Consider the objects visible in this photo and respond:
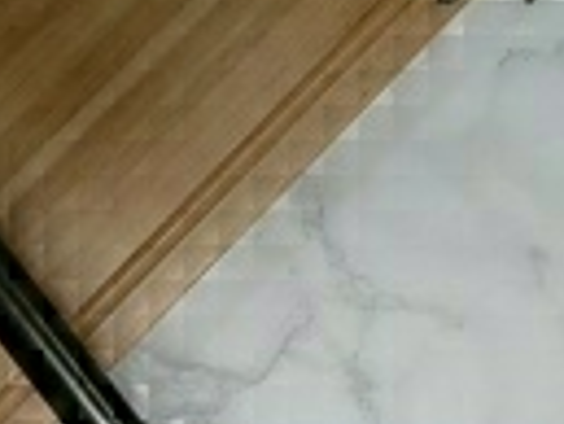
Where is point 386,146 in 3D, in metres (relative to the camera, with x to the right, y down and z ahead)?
(0.041, -0.026, 0.531)

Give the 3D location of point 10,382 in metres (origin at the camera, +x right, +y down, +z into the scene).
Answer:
(-0.104, 0.065, 0.511)

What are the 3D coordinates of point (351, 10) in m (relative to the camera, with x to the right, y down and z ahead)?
(0.027, -0.078, 0.526)

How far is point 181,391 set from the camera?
0.52 metres

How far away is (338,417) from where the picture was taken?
20.69 inches

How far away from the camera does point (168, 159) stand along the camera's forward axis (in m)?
0.52

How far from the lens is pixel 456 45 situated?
1.753ft

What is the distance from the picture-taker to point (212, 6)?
521mm

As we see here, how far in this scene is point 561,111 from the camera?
21.16 inches

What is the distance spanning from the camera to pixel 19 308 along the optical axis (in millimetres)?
449

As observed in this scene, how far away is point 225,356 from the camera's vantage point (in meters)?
0.52

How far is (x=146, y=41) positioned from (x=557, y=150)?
0.17 metres

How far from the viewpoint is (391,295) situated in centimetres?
52.9
